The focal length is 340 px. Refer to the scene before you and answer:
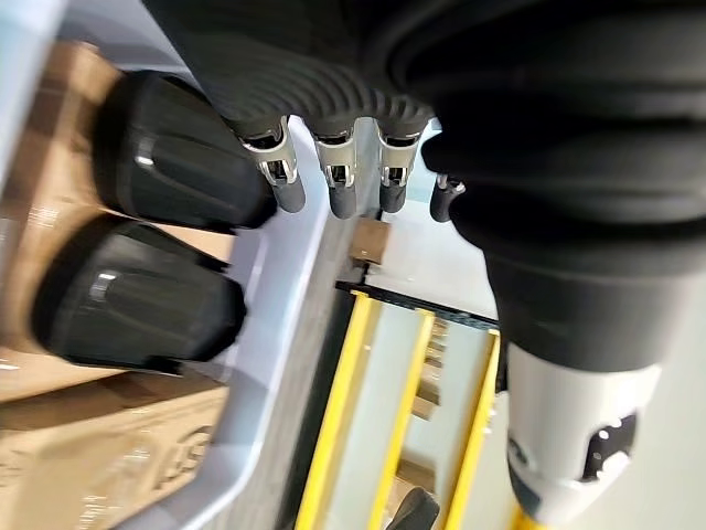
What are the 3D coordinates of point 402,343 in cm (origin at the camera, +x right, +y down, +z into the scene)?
(16.7, 23.4, 137.4)

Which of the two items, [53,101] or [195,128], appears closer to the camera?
[53,101]

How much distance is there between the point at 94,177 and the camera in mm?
264

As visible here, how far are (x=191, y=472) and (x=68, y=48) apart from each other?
1.465 feet

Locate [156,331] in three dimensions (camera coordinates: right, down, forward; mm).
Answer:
(-212, 49, 362)

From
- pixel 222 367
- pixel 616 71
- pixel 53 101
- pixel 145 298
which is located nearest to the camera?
pixel 616 71

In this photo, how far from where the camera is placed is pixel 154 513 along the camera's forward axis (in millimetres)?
398

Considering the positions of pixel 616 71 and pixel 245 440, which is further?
pixel 245 440

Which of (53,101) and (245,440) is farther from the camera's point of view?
(245,440)

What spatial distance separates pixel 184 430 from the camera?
1.325ft

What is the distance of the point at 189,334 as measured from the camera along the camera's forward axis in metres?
0.402

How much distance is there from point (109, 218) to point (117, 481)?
9.99 inches

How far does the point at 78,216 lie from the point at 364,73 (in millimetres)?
295

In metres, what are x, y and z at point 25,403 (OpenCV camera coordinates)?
(-0.270, 0.096, 0.279)

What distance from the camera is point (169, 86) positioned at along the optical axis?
0.279m

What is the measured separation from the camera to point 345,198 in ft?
0.597

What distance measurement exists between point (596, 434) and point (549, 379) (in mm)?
12

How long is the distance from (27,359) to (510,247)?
36.2 cm

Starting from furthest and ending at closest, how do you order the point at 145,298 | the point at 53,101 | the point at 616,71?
the point at 145,298 → the point at 53,101 → the point at 616,71

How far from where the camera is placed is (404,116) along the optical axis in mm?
94

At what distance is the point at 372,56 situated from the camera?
0.201 ft

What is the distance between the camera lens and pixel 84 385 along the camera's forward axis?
33.0cm

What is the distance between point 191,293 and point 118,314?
7.8cm
